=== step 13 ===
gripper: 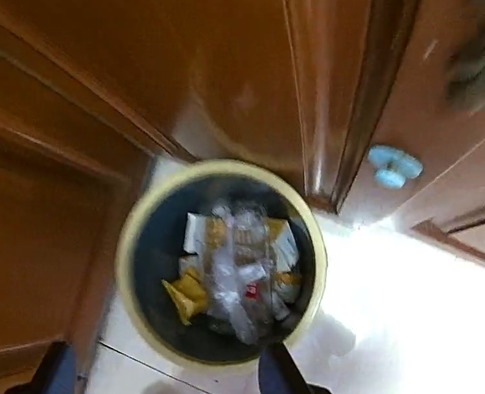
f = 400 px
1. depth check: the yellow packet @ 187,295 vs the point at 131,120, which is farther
The yellow packet @ 187,295.
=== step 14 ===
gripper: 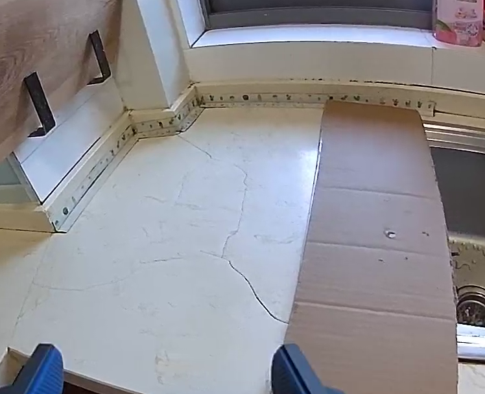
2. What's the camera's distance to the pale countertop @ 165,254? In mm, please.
Roughly 440 mm.
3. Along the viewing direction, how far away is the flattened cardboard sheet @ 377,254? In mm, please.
Roughly 395 mm.
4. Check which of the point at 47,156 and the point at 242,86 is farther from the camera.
The point at 242,86.
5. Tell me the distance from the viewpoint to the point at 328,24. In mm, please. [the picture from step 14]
Roughly 699 mm.
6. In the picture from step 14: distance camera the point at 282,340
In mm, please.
Roughly 340 mm.
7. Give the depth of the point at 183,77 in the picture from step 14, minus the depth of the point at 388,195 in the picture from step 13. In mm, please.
360 mm.
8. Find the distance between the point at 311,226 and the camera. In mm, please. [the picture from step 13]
Roughly 435 mm.
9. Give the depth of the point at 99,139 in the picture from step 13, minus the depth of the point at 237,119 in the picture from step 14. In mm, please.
-181 mm.
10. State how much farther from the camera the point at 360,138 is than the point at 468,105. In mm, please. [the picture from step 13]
Roughly 108 mm.
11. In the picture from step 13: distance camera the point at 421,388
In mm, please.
Roughly 564 mm.
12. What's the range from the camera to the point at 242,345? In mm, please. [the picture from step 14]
Roughly 341 mm.
